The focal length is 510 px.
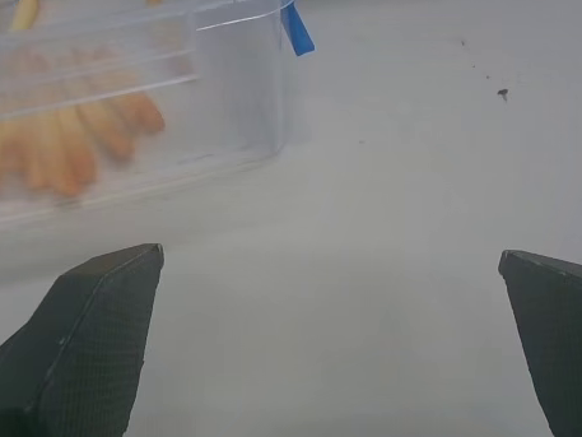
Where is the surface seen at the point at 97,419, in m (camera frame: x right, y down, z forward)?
(-0.027, 0.028, 0.068)

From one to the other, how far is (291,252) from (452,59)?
0.390ft

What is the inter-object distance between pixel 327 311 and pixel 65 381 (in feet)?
0.25

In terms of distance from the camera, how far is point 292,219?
0.16m

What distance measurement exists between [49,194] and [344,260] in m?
0.11

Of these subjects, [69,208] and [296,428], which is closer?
[296,428]

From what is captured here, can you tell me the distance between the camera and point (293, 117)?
191mm

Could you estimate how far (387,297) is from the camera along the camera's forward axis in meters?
0.13

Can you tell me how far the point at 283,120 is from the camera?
184mm

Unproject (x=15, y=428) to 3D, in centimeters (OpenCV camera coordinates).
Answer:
(-3.1, 2.4, 5.6)

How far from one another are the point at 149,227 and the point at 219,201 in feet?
0.08

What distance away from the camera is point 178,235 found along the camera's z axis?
6.17 inches

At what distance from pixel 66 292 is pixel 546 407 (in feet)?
0.25

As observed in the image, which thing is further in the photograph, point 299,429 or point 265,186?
point 265,186

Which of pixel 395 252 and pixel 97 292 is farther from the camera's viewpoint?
pixel 395 252

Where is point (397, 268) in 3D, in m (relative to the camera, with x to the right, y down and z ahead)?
(0.029, 0.014, 0.135)

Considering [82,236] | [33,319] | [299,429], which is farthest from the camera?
[82,236]

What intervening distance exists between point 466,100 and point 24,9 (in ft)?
0.69

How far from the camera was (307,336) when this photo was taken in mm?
124

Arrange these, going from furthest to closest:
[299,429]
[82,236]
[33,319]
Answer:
1. [82,236]
2. [299,429]
3. [33,319]

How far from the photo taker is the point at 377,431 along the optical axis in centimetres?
10.7

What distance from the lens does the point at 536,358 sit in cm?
8.4

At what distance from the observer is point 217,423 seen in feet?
0.35
